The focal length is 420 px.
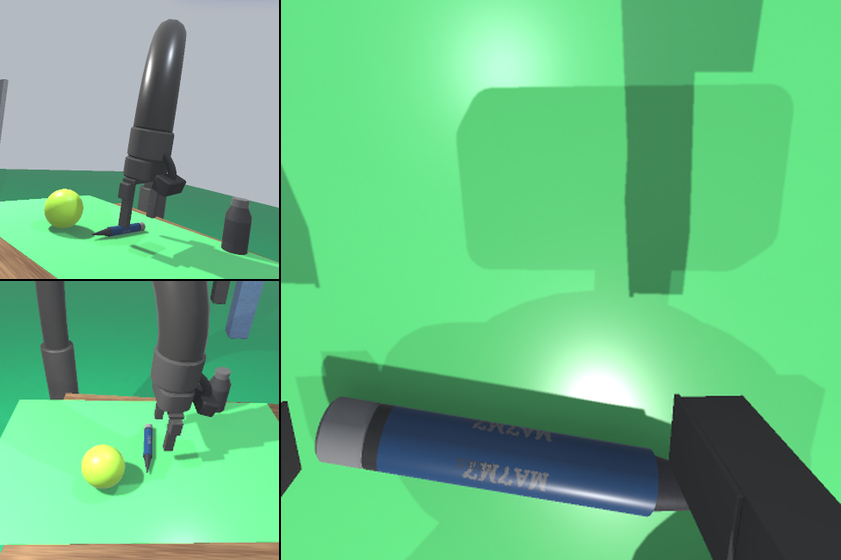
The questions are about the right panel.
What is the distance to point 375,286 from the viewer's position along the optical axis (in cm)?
9.7

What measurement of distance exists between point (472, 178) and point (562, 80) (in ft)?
0.09

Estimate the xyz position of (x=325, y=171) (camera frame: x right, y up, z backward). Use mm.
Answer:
(-52, 24, -88)

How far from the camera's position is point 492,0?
0.08m

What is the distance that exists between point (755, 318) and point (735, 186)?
32mm

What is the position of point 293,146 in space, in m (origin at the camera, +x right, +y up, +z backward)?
(-0.058, 0.029, -0.086)

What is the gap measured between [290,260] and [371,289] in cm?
2.0

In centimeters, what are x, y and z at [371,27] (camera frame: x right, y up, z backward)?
(-3.7, 5.0, -7.9)

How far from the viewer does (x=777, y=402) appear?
0.364 feet

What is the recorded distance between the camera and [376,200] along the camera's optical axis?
0.09m

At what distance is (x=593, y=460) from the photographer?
0.10m

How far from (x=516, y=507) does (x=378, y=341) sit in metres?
0.06

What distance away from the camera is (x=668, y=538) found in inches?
4.98

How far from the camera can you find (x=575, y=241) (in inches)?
3.74

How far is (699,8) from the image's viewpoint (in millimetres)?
81

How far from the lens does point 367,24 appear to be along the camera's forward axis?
7.9 centimetres
